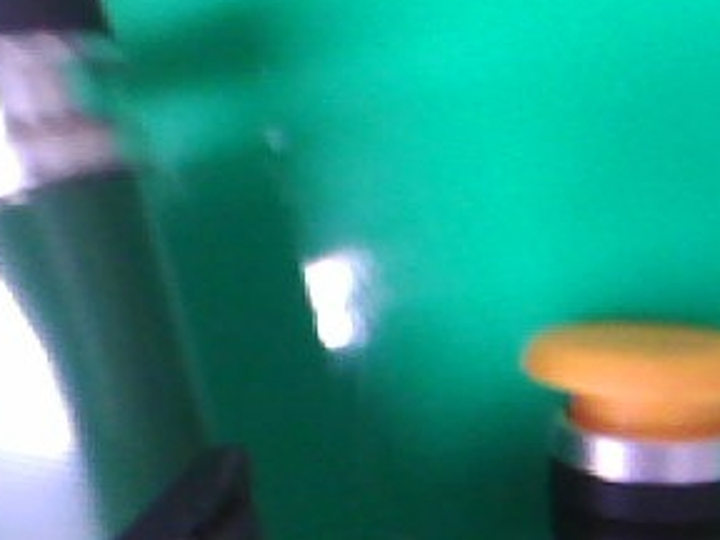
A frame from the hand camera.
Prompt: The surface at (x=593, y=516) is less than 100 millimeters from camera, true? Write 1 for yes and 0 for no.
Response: 0

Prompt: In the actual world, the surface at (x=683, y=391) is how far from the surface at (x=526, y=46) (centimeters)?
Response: about 6.6 centimeters

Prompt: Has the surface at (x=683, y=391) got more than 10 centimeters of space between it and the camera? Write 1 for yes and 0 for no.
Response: 1

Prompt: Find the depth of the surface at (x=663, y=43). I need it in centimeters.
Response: about 19.7 centimeters

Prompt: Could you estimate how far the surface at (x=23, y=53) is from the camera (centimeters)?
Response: about 15.0 centimeters

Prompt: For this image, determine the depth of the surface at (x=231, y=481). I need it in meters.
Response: about 0.114 meters

